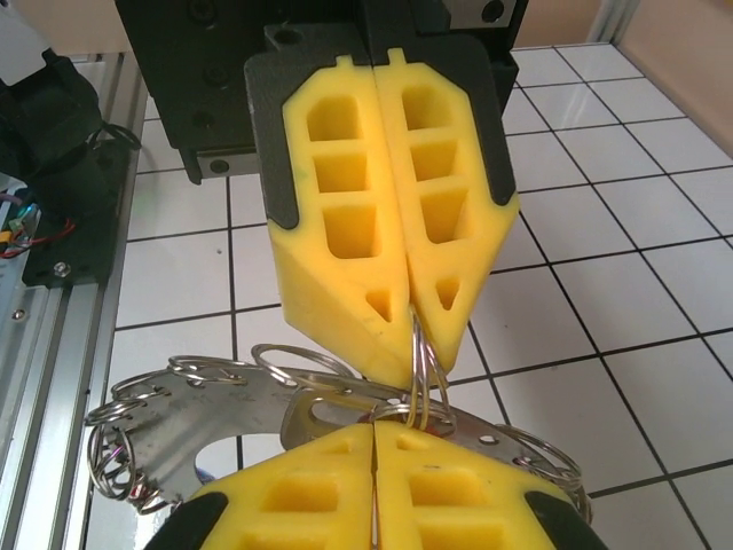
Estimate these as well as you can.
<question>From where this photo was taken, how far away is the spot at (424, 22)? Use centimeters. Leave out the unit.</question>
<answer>9.8</answer>
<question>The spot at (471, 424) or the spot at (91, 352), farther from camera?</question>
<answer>spot at (91, 352)</answer>
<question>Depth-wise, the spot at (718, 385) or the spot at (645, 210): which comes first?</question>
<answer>spot at (718, 385)</answer>
